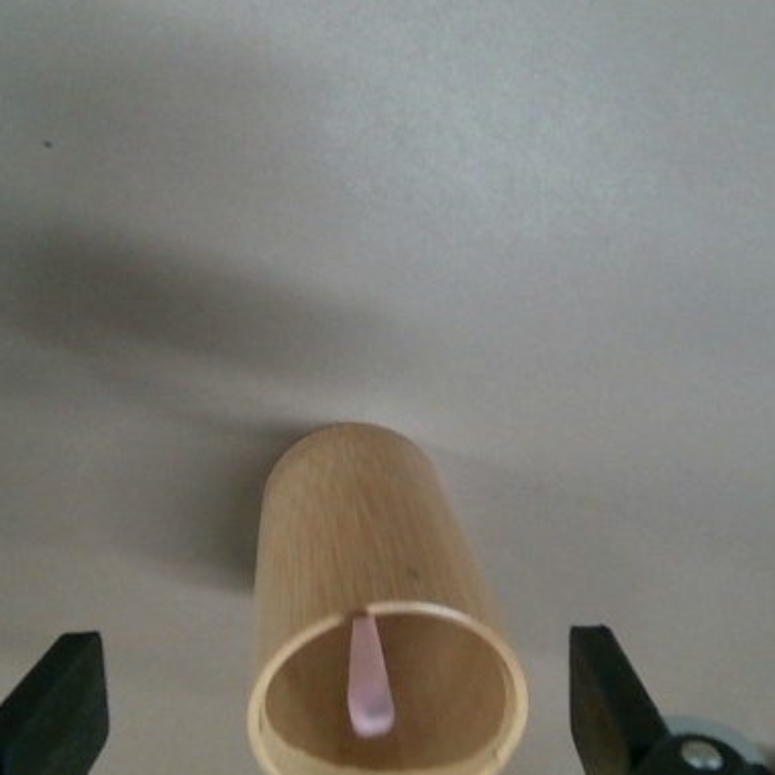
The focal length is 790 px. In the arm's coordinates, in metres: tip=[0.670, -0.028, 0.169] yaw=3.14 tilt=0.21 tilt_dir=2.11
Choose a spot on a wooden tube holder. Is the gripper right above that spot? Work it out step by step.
Wooden tube holder: at (362, 537)
Where the gripper would land: (315, 383)
Offset right in the image ≈ 0.011 m
Offset up in the image ≈ -0.024 m
Image right, in the arm's axes = (cos(yaw), sin(yaw)) = (cos(3.14), sin(3.14)) = (-1.000, 0.002)
Image up, in the arm's axes = (-sin(yaw), cos(yaw)) = (-0.002, -1.000)
Move = offset right × image right + offset up × image up = 0.011 × (-1.000, 0.002) + (-0.024) × (-0.002, -1.000) = (-0.011, 0.024) m
New position = tip + move = (0.670, -0.028) + (-0.011, 0.024) = (0.659, -0.004) m
Distance to move = √((-0.011)² + 0.024²) = 0.026 m
Lined up (within 0.02 m)? 0.026 ≥ 0.02, so no
